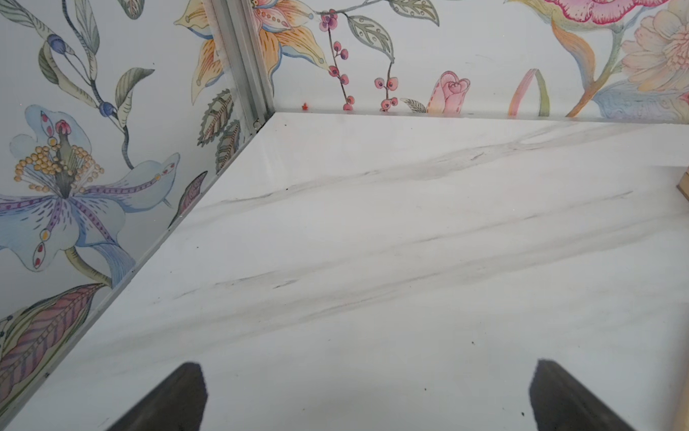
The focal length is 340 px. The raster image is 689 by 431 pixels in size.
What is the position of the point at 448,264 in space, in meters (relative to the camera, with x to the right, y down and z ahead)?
(0.078, 0.033, 0.252)

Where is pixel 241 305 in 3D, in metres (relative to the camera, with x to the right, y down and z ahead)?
(-0.071, 0.058, 0.252)

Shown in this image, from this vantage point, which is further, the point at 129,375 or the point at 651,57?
the point at 651,57

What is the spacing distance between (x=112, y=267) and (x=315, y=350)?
0.234 m

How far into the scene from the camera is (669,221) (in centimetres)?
25.1

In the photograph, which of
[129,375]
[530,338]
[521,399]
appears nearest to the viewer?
[521,399]

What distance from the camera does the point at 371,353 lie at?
21.3 cm

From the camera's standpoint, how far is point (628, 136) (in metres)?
0.337

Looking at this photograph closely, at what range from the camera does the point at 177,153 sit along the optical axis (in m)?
0.391

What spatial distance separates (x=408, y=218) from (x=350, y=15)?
0.263m

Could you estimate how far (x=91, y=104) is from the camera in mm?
300

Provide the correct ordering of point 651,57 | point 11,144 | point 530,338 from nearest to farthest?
point 530,338
point 11,144
point 651,57

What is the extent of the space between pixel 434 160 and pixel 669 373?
23.1 centimetres

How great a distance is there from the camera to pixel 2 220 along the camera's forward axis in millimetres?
258

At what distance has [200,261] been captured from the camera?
11.28 inches

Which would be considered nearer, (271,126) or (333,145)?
(333,145)

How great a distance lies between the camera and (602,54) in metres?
0.363

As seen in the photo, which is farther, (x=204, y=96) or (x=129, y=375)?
(x=204, y=96)

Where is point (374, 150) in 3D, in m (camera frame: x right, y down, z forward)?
(0.034, -0.068, 0.372)

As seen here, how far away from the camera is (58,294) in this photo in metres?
0.299

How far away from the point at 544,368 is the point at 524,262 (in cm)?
17.2

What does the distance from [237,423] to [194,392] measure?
11.7 cm

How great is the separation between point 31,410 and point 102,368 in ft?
0.117
